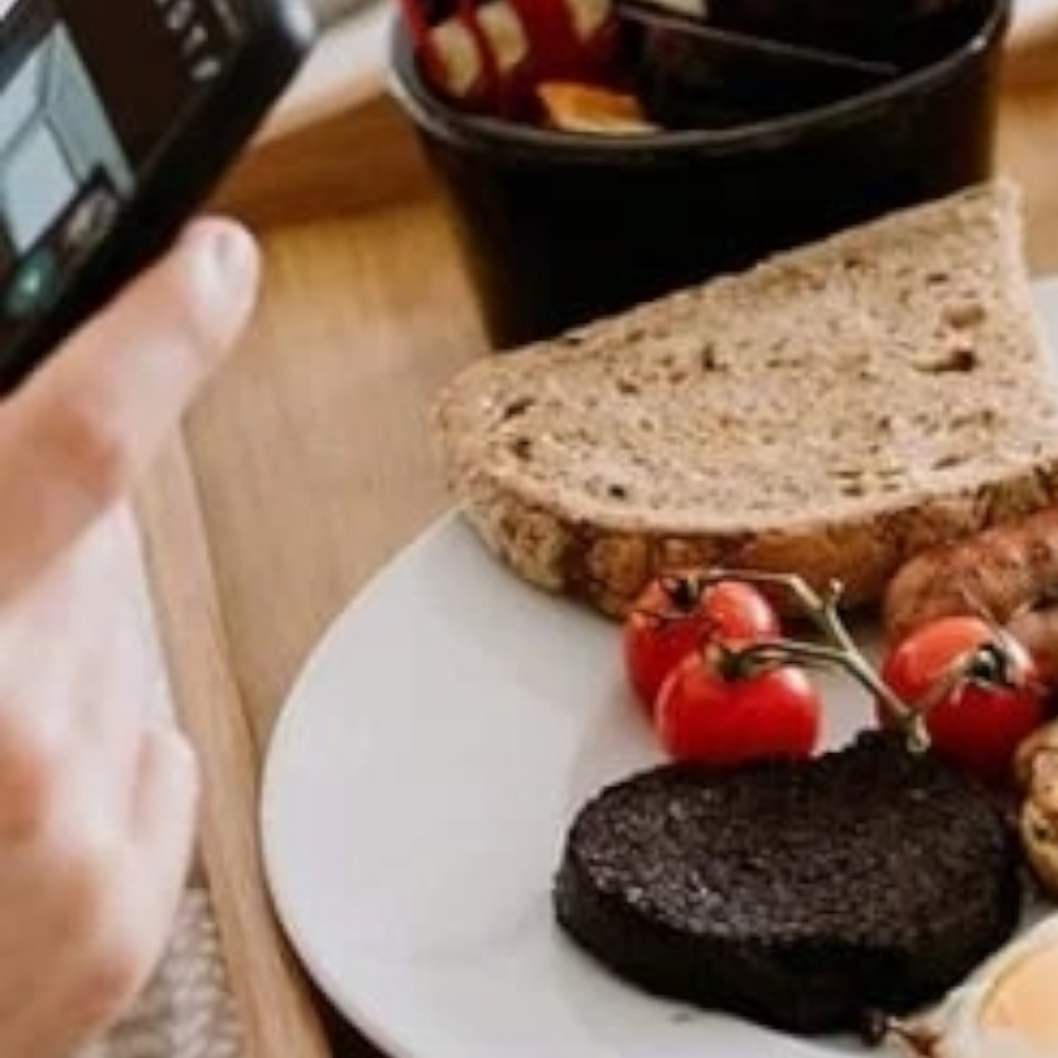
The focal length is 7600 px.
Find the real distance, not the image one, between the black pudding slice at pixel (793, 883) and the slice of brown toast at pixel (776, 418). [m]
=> I get 0.17 m.
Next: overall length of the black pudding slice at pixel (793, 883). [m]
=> Maybe 0.07 m.
